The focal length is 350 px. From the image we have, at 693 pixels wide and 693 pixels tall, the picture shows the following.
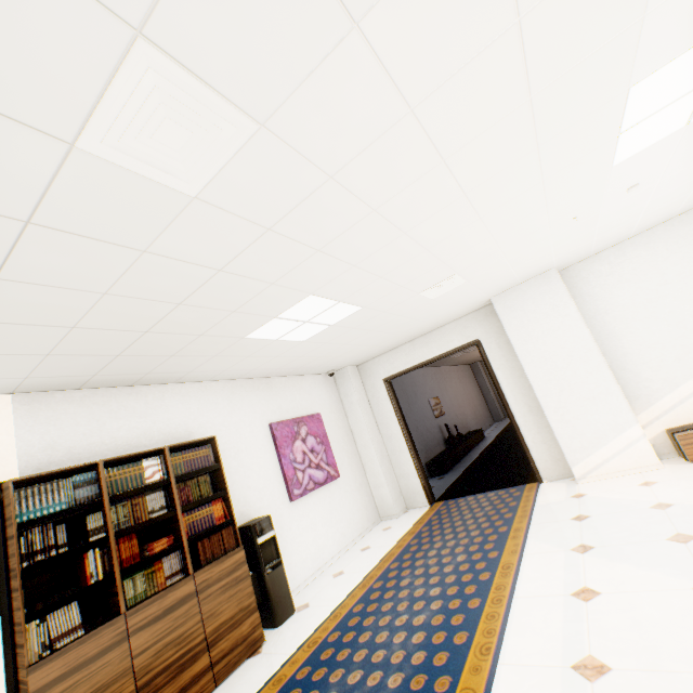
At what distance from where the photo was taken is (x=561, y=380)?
5098mm

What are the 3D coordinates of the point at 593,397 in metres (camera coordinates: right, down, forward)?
(3.49, 0.72, 4.88)

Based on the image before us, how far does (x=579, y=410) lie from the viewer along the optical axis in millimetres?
4969

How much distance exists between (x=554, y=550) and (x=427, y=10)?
425 cm

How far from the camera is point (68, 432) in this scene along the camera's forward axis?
10.9ft

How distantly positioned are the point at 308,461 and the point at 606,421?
439 cm

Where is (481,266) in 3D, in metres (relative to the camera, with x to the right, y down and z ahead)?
(1.59, -0.94, 4.07)

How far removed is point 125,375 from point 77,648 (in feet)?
7.22

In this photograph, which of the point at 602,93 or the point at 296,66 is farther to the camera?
the point at 602,93

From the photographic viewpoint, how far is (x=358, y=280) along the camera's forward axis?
330cm

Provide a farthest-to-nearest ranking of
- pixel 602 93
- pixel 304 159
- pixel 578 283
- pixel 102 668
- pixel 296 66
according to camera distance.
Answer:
pixel 578 283
pixel 102 668
pixel 602 93
pixel 304 159
pixel 296 66

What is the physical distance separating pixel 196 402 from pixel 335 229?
3.26 m

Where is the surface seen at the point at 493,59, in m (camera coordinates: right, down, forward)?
(0.65, -1.27, 1.53)

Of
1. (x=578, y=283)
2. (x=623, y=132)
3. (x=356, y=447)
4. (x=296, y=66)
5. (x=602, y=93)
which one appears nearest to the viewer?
(x=296, y=66)

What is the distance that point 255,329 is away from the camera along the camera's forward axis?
3590 mm

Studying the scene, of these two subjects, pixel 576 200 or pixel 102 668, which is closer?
pixel 102 668

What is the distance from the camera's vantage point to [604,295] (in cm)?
518

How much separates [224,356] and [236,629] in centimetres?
276

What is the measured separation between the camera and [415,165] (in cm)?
201

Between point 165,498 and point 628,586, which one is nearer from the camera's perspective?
point 628,586

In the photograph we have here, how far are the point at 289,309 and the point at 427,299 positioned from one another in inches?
80.1

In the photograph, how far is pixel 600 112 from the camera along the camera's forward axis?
212cm

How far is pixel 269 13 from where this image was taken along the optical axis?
1.11m
